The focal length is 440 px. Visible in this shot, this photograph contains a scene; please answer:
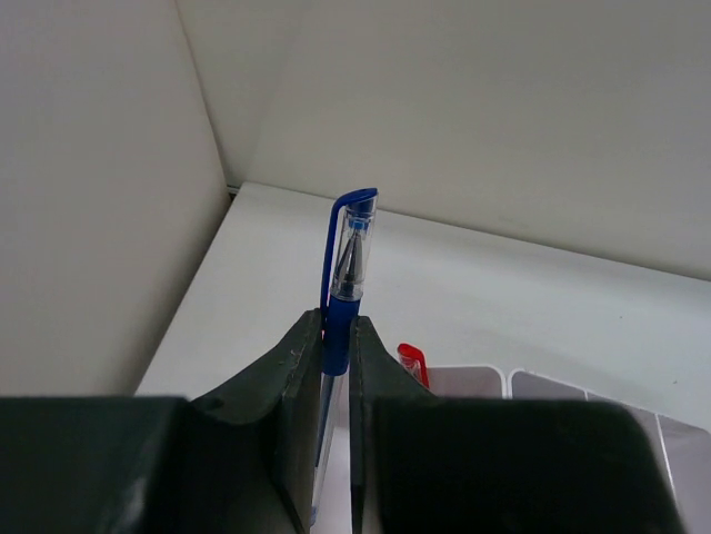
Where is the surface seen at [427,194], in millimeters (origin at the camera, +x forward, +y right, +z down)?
(397, 69, -73)

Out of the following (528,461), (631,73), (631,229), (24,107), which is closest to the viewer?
(528,461)

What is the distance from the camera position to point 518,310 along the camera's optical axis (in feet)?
1.233

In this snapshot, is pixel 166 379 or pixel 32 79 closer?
pixel 32 79

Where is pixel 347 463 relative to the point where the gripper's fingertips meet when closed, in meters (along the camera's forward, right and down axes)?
(0.160, 0.003, 0.118)

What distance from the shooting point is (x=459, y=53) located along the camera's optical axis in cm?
28.0

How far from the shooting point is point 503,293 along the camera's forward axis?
0.385 m

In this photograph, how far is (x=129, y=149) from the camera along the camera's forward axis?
29.9cm

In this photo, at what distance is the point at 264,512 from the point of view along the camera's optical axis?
0.222 feet

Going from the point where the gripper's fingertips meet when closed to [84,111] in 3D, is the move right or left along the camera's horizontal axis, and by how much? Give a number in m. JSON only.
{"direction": "left", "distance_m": 0.151}

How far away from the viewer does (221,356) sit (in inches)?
13.94

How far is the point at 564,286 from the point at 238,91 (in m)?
0.328

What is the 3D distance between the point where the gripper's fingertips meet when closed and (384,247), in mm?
265

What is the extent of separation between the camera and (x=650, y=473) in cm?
3.1

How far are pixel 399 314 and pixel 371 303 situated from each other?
26 mm

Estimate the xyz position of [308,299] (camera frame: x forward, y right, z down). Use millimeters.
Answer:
(381, -38, 23)

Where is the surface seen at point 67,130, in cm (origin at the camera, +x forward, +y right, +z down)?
(24.3, -16.1, -8.1)

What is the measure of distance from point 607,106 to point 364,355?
27.8 centimetres

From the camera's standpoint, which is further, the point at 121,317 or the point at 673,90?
the point at 121,317

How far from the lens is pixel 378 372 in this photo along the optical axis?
9.4 centimetres

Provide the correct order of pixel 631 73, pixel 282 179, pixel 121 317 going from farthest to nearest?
pixel 282 179
pixel 121 317
pixel 631 73

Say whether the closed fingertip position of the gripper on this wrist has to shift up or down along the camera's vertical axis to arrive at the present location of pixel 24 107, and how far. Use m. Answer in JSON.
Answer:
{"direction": "up", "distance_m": 0.100}

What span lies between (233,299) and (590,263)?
32.8 cm

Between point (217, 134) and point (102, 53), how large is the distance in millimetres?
148

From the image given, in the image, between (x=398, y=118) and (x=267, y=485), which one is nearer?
(x=267, y=485)

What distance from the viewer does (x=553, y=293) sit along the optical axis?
385 mm

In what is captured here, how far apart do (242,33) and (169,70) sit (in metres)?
0.062
